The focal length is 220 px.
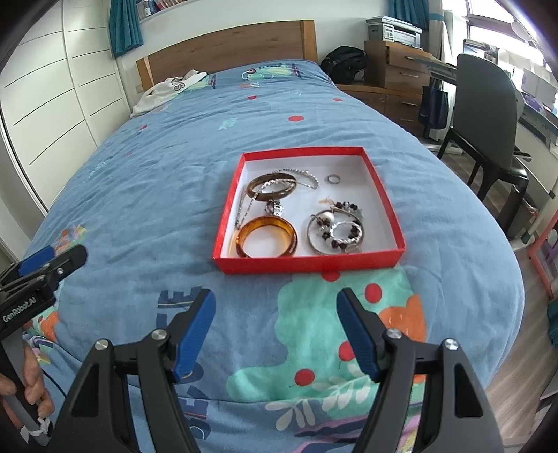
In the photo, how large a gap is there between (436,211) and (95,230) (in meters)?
0.62

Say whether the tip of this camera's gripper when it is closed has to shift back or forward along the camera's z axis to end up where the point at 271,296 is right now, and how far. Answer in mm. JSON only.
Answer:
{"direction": "forward", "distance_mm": 85}

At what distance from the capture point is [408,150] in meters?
0.38

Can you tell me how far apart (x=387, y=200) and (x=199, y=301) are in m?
0.23

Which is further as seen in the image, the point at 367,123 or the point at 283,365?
the point at 367,123

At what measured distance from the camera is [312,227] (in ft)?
0.88

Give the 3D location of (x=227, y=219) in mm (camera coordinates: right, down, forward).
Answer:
(-60, -18, 262)

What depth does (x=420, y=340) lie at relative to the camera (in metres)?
0.15

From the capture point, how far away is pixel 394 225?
219mm

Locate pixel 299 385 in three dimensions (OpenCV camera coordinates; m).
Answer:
(0.022, 0.141, 0.163)

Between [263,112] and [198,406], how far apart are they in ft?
2.35

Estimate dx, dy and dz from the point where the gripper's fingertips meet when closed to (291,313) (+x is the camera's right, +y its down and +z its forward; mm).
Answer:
(14, 41, 71)

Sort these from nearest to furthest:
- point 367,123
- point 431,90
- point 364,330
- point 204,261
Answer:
point 364,330 < point 204,261 < point 367,123 < point 431,90

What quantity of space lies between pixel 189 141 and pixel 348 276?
519mm

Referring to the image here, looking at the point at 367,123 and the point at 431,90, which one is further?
the point at 431,90

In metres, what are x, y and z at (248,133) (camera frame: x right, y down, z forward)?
(-0.068, -0.250, 0.487)

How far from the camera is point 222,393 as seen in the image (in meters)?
0.16

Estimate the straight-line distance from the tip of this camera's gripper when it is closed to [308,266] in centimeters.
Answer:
9.4

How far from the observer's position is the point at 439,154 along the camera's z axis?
89.8 cm

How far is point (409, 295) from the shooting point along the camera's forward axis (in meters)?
0.19

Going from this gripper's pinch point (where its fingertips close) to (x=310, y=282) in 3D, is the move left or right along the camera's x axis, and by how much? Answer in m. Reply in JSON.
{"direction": "right", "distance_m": 0.036}

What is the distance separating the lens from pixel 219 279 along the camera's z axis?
23.5 cm

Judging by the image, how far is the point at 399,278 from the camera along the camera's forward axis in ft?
0.66

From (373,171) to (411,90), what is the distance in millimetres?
1709

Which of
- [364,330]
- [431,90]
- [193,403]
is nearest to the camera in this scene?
[364,330]

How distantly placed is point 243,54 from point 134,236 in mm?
1749
